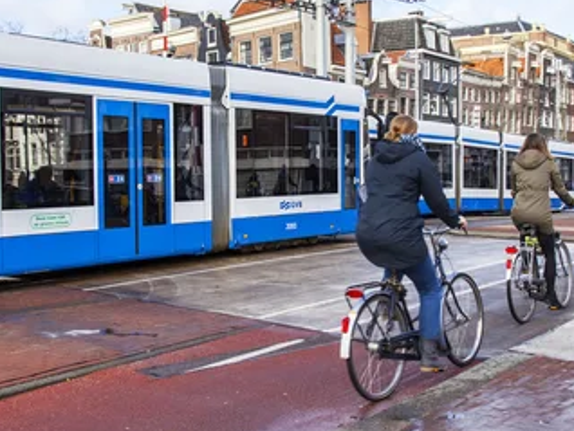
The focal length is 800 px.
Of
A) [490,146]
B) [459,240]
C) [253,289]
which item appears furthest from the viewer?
[490,146]

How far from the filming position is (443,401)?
15.7 ft

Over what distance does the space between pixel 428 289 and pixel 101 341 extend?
2.99 metres

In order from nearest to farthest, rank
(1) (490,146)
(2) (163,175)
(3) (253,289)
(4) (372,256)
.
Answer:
1. (4) (372,256)
2. (3) (253,289)
3. (2) (163,175)
4. (1) (490,146)

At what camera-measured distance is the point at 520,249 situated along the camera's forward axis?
23.9 feet

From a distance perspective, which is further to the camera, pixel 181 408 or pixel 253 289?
pixel 253 289

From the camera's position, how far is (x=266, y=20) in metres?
46.8

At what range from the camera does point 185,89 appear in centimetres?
1130

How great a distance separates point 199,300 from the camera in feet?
28.3

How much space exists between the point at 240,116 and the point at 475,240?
5.49m

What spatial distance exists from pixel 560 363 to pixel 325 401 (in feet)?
5.80

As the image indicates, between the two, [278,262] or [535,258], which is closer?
[535,258]

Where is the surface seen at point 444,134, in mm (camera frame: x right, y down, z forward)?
(4902, -2524, 24601)

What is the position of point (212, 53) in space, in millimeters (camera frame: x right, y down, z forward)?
(-1166, -2556, 12759)

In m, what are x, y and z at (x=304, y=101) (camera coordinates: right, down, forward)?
(0.28, -1.84, 13.02)

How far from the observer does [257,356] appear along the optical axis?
20.2ft

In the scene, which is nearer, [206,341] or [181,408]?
[181,408]

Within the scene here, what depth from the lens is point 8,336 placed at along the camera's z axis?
7035 mm

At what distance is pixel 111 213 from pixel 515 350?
20.0 feet

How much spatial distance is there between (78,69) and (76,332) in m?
4.10

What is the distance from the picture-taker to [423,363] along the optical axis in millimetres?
5162

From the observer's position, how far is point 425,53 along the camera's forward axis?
5557 centimetres

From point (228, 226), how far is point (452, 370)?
22.4 feet
